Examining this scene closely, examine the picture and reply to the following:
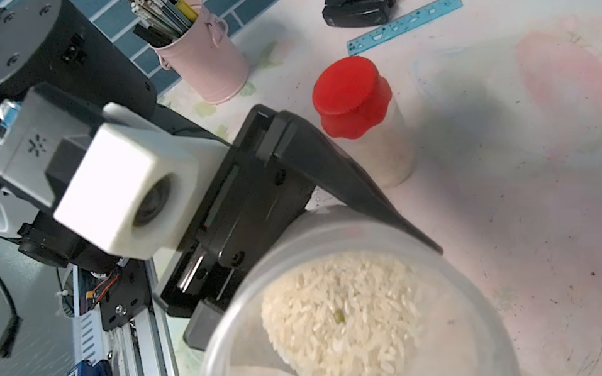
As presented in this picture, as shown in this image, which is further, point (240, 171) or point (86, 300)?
point (86, 300)

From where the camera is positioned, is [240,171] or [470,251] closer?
[240,171]

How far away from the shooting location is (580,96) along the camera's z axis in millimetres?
412

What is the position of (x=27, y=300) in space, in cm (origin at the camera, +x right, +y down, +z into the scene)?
(-39.9, 15.6, 66.9)

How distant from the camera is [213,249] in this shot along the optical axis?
7.51 inches

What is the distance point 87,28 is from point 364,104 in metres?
0.218

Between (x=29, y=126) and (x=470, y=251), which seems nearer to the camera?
(x=29, y=126)

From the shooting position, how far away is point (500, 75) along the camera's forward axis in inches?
18.41

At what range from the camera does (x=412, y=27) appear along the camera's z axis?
1.849 ft

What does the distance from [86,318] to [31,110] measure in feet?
1.742

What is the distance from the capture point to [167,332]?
52.2cm

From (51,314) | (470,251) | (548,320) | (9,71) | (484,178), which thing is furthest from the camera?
(51,314)

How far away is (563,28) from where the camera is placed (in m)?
0.457

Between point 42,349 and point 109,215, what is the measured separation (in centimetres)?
59.6

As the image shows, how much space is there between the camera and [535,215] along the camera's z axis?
1.252ft

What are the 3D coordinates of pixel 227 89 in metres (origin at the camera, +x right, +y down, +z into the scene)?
(-0.107, -0.138, 0.662)

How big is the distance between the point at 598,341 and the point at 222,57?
555 millimetres

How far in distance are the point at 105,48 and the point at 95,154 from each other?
0.123 m

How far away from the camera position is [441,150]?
0.459m

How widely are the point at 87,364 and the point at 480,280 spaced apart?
1.467 ft

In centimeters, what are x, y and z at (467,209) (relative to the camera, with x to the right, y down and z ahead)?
(17.0, 2.1, 41.5)

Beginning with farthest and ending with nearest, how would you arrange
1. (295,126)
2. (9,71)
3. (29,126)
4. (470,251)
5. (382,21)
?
(382,21)
(470,251)
(9,71)
(295,126)
(29,126)

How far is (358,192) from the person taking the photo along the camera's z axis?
6.99 inches
